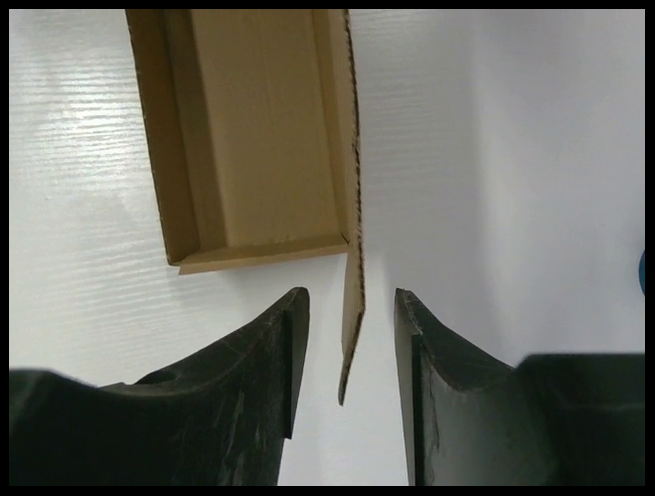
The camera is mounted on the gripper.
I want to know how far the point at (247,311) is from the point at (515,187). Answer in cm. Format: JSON {"result_cm": 19.5}
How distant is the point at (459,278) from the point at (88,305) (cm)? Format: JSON {"result_cm": 23.5}
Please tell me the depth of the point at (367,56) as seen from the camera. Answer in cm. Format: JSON {"result_cm": 26.9}
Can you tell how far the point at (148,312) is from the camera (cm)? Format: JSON {"result_cm": 27.9}
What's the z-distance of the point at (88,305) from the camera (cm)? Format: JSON {"result_cm": 27.7}
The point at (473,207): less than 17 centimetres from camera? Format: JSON {"result": false}
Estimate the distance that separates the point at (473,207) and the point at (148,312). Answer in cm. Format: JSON {"result_cm": 21.9}
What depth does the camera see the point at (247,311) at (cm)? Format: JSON {"result_cm": 28.1}
